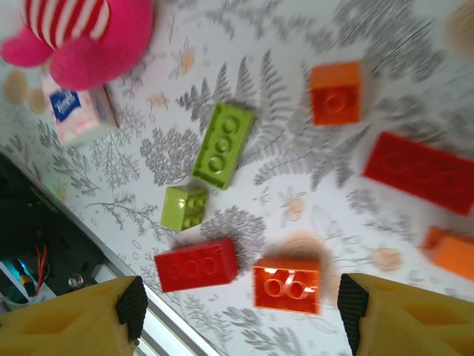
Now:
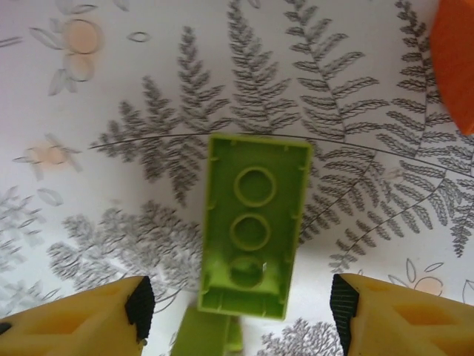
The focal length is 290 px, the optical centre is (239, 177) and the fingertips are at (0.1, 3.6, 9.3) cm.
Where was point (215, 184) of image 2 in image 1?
[213, 123]
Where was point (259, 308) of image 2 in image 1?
[215, 182]
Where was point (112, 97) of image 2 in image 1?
[190, 82]
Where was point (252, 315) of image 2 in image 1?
[211, 186]
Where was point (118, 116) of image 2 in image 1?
[189, 91]
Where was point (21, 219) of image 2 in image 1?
[137, 124]
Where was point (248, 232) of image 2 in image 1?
[221, 145]
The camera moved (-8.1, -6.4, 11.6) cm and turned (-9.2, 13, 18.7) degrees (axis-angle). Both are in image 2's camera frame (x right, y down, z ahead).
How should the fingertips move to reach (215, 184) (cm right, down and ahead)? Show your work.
In image 1: (213, 123)
Lens distortion: small
Without the rotation = (213, 123) rotated by (9.2, -13, -18.7) degrees = (116, 93)
Disparity in x = 116 - 215 = -99 px
Pixels from centre = 116 - 239 = -123 px
Depth = (focal length * move right - pixels from centre * move ahead) / disparity = (290 * (-8.1) - (-123) * 11.6) / (-99) = (-2349 - (-1426.8)) / (-99) = -922.2 / (-99) = 9.3 cm
Right of the camera = (x - centre x) * depth / focal length = (215 - 239) * 9.3 / 290 = -0.8 cm
Down from the camera = (y - centre y) * depth / focal length = (184 - 177) * 9.3 / 290 = 0.2 cm
From the fingertips = (right, down, depth) - fingertips = (-0.8, 0.2, 9.3) - (0.1, 3.6, 9.3) = (-0.9, -3.4, 0.0) cm
Would the fingertips close on that exact spot? no
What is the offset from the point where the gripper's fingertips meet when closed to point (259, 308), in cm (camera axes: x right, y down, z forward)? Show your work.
In image 1: (215, 182)
Lens distortion: small
Without the rotation = (215, 182) rotated by (9.2, -13, -18.7) degrees = (142, 154)
Disparity in y = 154 - 308 = -154 px
Pixels from centre = 154 - 177 = -23 px
Depth = (focal length * move down - pixels from centre * move ahead) / disparity = (290 * (-6.4) - (-23) * 11.6) / (-154) = (-1856 - (-266.8)) / (-154) = -1589.2 / (-154) = 10.3 cm
Right of the camera = (x - centre x) * depth / focal length = (259 - 239) * 10.3 / 290 = 0.7 cm
Down from the camera = (y - centre y) * depth / focal length = (308 - 177) * 10.3 / 290 = 4.7 cm
From the fingertips = (right, down, depth) - fingertips = (0.7, 4.7, 10.3) - (0.1, 3.6, 9.3) = (0.6, 1.1, 1.0) cm
Would the fingertips close on that exact spot? maybe
